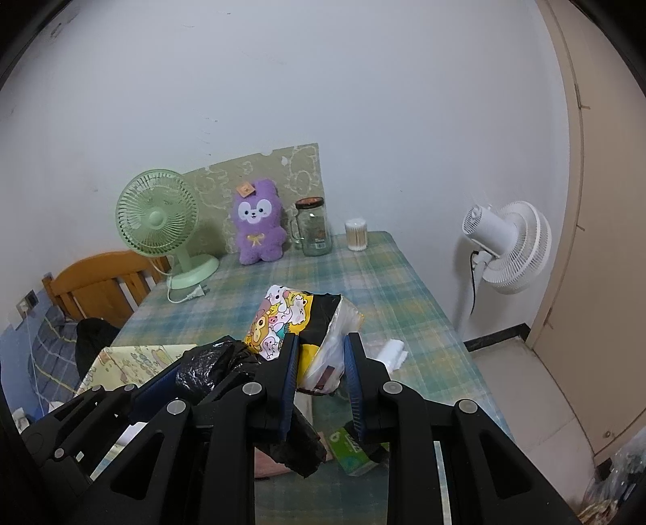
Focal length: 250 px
Q1. Does the cartoon-print pack located at 282,319 or the green packet located at 352,443 sit farther from the camera? Tell me briefly.
A1. The green packet, it's more distant.

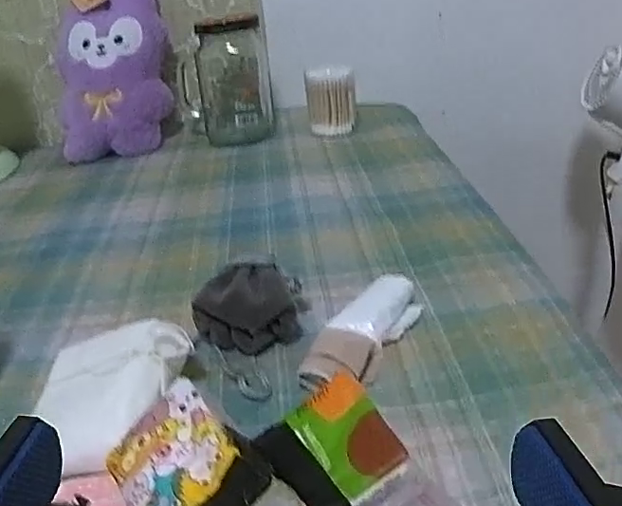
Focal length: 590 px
Q2. Does the spot at 579,300 or the yellow pack located at 176,480 sit farther from the camera? Tell me briefly.
A2. The spot at 579,300, it's more distant.

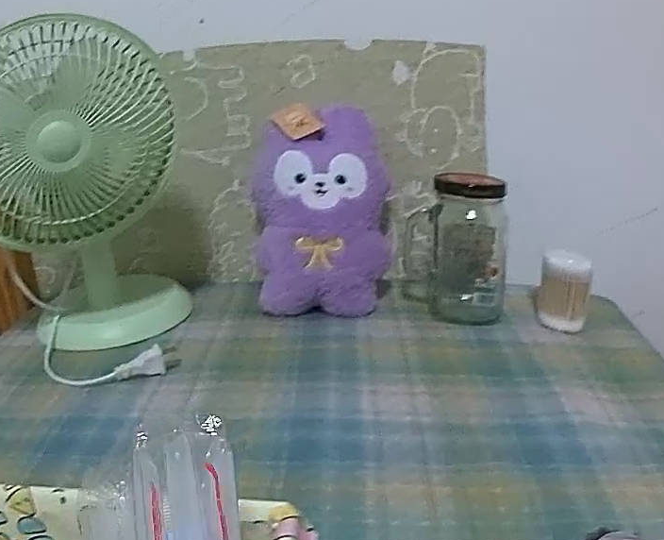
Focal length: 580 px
Q3. Does the spot at 178,269 or the spot at 360,447 sit farther from the camera? Tell me briefly.
A3. The spot at 178,269, it's more distant.

